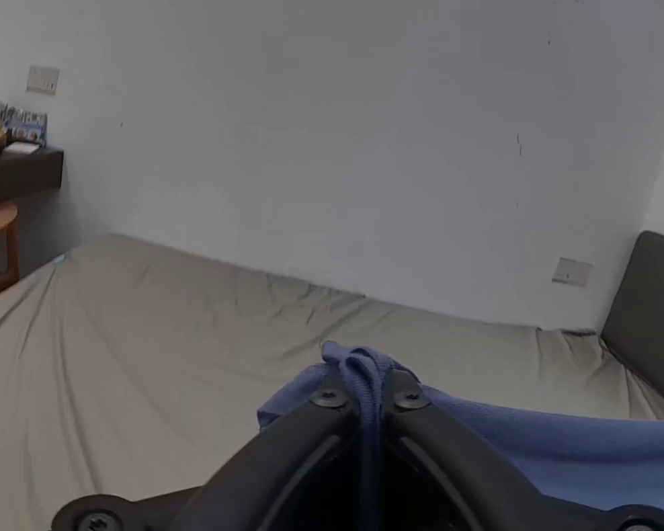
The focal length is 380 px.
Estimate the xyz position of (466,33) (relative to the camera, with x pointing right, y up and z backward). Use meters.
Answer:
(0.423, 0.738, -1.018)

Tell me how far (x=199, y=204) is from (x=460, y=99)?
93.7cm

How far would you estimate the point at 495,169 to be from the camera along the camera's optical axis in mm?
1175

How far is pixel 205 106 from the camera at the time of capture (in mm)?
1128

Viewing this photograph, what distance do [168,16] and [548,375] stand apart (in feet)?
5.540

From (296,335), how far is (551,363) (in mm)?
833

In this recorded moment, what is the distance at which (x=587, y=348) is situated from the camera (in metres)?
1.261

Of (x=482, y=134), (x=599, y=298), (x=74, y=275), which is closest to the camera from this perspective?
(x=74, y=275)

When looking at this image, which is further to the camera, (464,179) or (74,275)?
(464,179)

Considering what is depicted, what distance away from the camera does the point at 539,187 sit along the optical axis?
1.192 m

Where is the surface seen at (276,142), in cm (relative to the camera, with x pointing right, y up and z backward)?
(-18.2, 38.7, -116.6)

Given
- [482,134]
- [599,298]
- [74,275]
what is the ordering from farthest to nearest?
[599,298] → [482,134] → [74,275]

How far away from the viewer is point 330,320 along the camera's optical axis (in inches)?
44.60

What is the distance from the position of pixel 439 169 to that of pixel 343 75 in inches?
17.24

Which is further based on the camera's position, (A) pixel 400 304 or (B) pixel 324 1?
(A) pixel 400 304

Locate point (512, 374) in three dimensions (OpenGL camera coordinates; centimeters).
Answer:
(52.0, -33.8, -102.9)

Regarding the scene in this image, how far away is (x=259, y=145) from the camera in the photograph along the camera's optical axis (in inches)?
46.11

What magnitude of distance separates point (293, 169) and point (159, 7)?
29.05 inches

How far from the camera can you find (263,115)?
113.6cm

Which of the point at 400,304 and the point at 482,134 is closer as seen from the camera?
the point at 482,134

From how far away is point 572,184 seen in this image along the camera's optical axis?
1.182 metres

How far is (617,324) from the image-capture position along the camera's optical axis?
1.249m

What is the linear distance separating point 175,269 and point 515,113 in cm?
122.7
